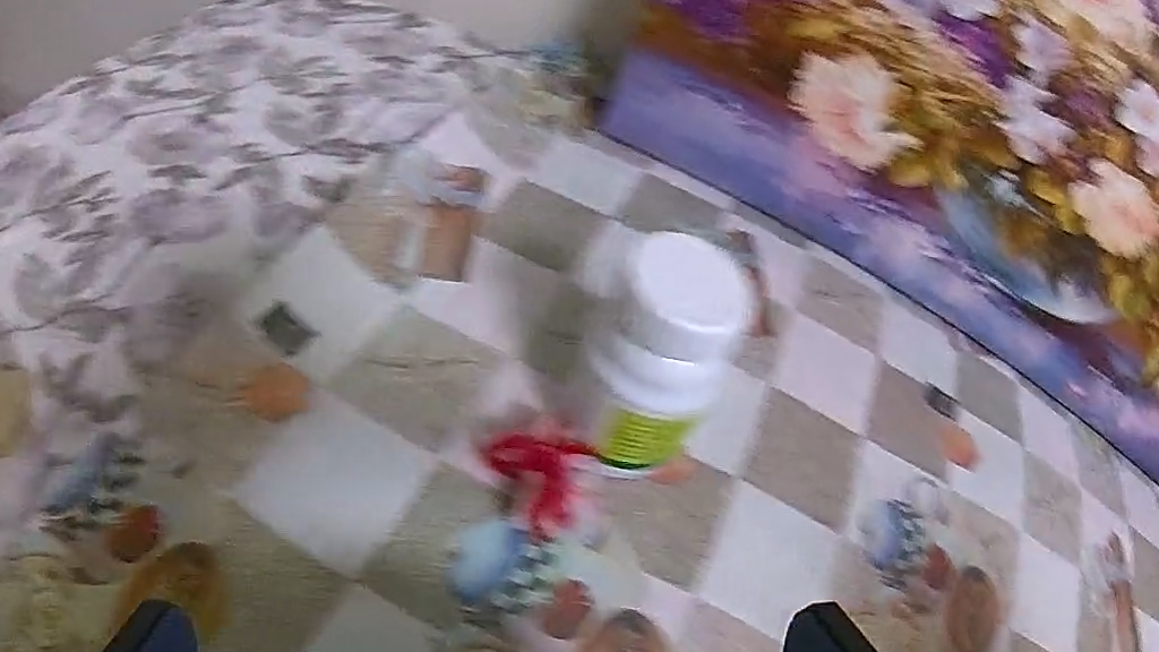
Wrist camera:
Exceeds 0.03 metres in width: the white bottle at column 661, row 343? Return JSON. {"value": true}
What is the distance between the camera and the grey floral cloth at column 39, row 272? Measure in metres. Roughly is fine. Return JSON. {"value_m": 0.33}
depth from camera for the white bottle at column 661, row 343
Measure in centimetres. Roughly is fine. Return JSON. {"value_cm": 24}
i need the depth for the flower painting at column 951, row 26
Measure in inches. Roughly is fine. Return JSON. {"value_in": 12}
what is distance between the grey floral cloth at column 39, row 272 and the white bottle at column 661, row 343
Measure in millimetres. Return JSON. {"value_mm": 335}
